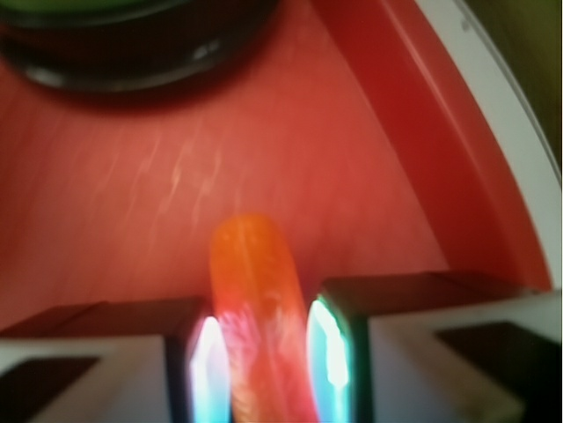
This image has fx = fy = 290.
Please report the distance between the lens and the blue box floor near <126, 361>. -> not visible
Say how far the point at <335, 185> is from the point at <223, 182>. -> 34 millimetres
Based on this photo, what's the distance between the point at <362, 141> and the point at <126, 279>? -> 81 millimetres
Please report the distance between the lens and the red tray floor near <133, 203>. -> 80 millimetres
